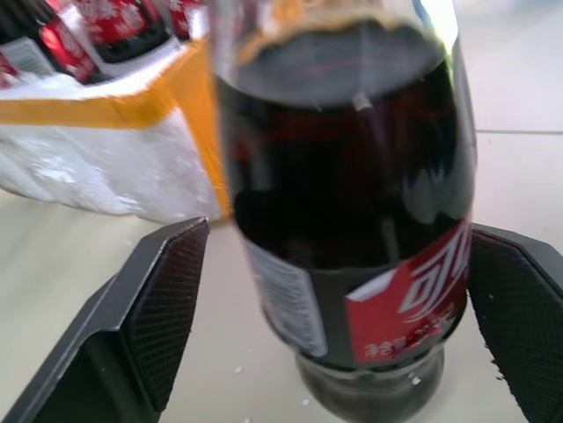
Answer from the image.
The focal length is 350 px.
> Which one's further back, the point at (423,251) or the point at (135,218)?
point at (135,218)
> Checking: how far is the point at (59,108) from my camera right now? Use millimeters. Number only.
165
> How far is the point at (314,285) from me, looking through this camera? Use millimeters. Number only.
67
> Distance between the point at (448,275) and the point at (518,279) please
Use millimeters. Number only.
13
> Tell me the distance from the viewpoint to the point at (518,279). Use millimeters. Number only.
68
